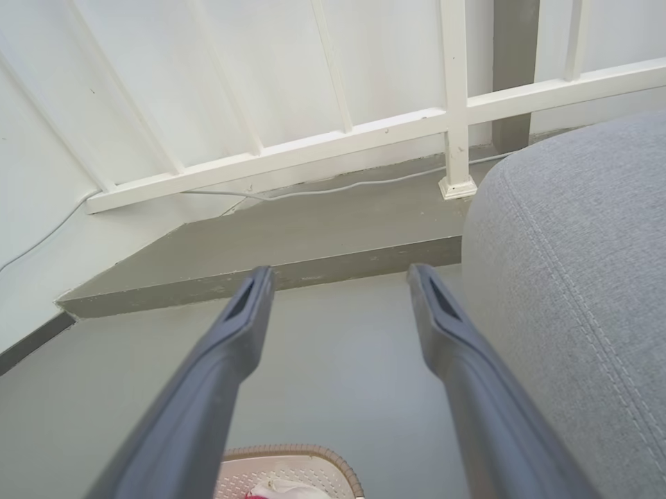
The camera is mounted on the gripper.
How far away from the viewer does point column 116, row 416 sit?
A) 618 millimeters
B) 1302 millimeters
A)
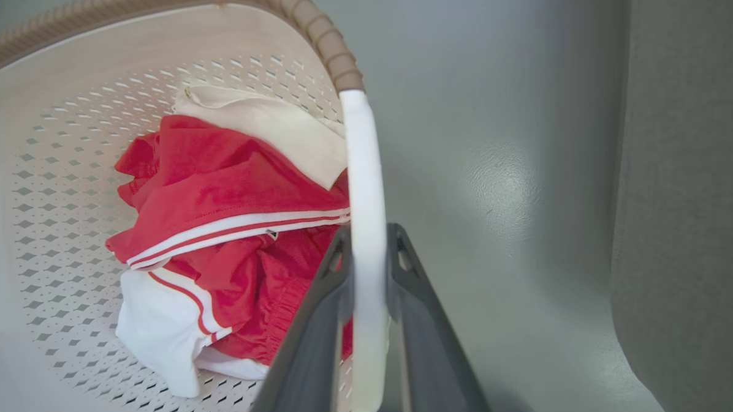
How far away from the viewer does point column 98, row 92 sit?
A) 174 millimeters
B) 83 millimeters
A)
